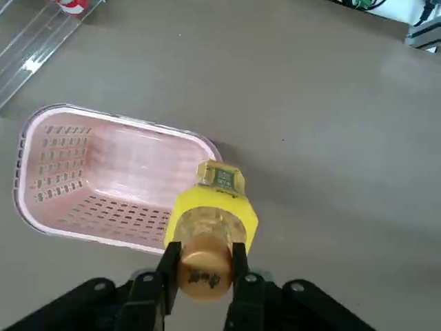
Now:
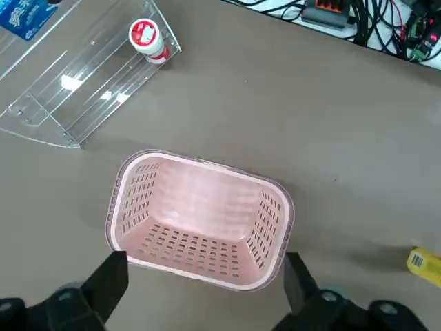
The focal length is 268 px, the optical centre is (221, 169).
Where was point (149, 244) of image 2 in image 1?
[75, 214]
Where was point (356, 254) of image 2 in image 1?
[307, 217]
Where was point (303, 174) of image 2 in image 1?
[248, 135]
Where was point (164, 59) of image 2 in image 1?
[81, 8]
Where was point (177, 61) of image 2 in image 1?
[102, 13]
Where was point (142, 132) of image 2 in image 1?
[69, 95]
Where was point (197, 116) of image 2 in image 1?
[129, 75]
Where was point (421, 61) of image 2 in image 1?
[367, 8]
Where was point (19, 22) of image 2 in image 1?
out of view
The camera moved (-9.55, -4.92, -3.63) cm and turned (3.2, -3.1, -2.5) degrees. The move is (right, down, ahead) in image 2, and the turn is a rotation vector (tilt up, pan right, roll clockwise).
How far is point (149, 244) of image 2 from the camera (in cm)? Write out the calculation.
Match in image 1: (75, 214)
Lens distortion: small
Without the rotation = (75, 214) rotated by (-3.2, 3.1, 2.5) degrees = (90, 222)
Parallax in x = 90 - 149 = -59 px
Pixels from centre = 90 - 221 = -131 px
Depth = (focal length * move right - pixels from centre * move ahead) / parallax = (268 * (-9.55) - (-131) * (-3.63)) / (-59) = (-2559.4 - 475.53) / (-59) = -3034.93 / (-59) = 51.4 cm
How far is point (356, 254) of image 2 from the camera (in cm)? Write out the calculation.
Match in image 1: (307, 217)
Lens distortion: small
Without the rotation = (307, 217) rotated by (-3.2, 3.1, 2.5) degrees = (322, 238)
Parallax in x = 322 - 356 = -34 px
Pixels from centre = 322 - 221 = 101 px
Depth = (focal length * move right - pixels from centre * move ahead) / parallax = (268 * (-9.55) - 101 * (-3.63)) / (-34) = (-2559.4 - (-366.63)) / (-34) = -2192.77 / (-34) = 64.5 cm
